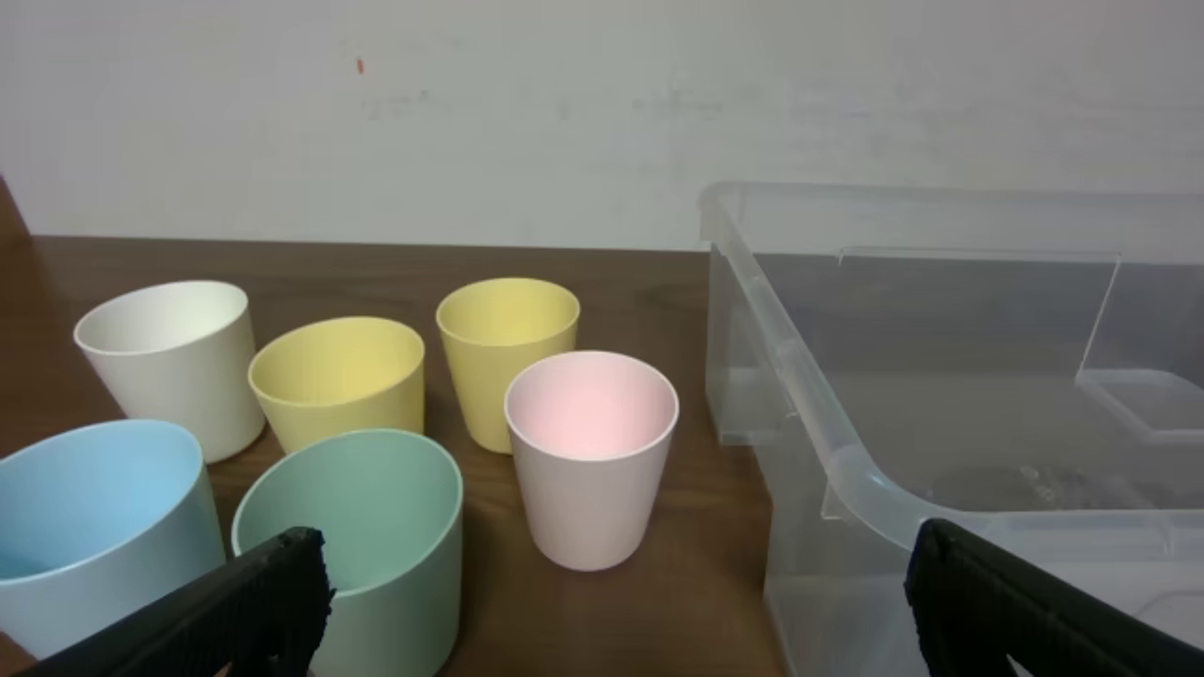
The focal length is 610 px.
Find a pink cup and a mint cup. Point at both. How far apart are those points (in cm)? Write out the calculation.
Pink cup: pixel (591, 401), depth ~ 30.5 cm
Mint cup: pixel (369, 488), depth ~ 25.3 cm
Offset in the image plane ~ 9.6 cm
Depth offset = 30.5 - 25.3 = 5.2 cm
Straight-line distance = sqrt(offset in the image plane**2 + depth offset**2) = sqrt(9.6**2 + 5.2**2) = 10.9 cm
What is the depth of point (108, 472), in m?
0.246
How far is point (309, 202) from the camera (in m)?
0.577
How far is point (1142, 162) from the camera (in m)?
0.552
